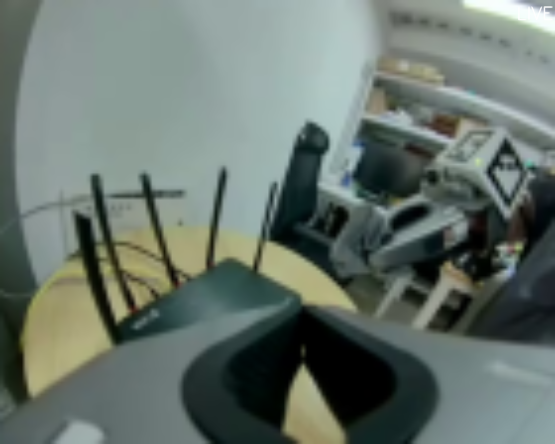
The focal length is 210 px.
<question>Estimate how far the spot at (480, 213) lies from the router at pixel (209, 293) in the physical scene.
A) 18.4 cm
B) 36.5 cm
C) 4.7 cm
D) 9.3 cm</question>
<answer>B</answer>
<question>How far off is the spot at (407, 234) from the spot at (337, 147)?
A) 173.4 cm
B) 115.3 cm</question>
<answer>A</answer>
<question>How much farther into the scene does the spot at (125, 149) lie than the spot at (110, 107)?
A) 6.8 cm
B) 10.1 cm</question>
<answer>A</answer>
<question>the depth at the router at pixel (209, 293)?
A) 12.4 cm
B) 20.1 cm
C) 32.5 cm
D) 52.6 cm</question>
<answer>C</answer>
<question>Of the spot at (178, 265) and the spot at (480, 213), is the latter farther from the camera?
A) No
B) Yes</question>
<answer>A</answer>
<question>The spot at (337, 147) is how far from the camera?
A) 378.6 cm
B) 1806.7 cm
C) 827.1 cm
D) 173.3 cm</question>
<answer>D</answer>
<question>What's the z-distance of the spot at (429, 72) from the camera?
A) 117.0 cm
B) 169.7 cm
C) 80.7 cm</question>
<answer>A</answer>
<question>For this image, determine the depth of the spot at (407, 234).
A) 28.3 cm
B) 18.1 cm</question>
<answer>B</answer>
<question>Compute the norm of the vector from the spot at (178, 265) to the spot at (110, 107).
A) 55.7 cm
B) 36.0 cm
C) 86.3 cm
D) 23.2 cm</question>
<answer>B</answer>
